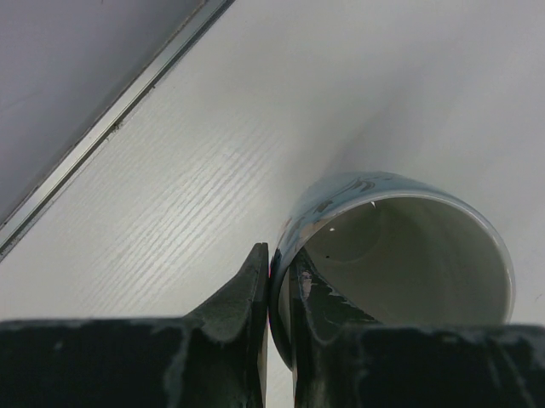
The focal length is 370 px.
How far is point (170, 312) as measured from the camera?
0.261 metres

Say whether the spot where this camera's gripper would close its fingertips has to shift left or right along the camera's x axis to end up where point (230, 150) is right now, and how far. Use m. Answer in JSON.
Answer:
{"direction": "left", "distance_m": 0.031}

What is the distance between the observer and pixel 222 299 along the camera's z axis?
8.9 centimetres

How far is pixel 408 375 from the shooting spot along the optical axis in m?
0.030

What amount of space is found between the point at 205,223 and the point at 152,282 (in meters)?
0.057

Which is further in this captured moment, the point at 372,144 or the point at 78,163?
the point at 78,163

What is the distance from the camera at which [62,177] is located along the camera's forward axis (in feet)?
0.861

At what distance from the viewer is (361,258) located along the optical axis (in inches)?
8.02

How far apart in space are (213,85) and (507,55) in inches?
7.49

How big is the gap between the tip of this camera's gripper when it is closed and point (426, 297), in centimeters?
6.6

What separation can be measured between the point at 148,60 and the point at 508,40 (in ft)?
0.775

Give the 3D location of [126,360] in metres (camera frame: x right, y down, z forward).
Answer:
(-0.012, 0.013, 0.031)

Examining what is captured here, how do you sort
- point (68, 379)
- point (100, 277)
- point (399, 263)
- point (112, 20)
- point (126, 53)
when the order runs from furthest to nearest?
point (100, 277) → point (126, 53) → point (112, 20) → point (399, 263) → point (68, 379)

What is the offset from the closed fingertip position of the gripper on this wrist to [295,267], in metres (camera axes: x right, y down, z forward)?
(0.004, 0.000, -0.037)

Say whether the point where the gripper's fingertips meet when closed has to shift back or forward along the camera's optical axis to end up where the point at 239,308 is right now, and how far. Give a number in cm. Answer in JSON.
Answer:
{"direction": "back", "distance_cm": 6.7}

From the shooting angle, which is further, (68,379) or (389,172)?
(389,172)

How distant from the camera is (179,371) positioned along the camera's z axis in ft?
0.100

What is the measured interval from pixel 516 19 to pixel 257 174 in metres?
0.192

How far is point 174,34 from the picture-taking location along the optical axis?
0.244 meters

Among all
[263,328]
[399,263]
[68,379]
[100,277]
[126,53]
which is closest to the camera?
[68,379]

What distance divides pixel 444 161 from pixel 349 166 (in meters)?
0.064

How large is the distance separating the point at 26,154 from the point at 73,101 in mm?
47

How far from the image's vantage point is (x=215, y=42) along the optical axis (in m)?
0.234

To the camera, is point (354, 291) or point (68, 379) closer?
point (68, 379)

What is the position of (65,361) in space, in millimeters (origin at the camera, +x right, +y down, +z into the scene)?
(-17, 13, 31)

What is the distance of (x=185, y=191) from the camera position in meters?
0.249

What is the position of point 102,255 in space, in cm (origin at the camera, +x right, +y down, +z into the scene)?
(-11.7, 3.6, 25.7)
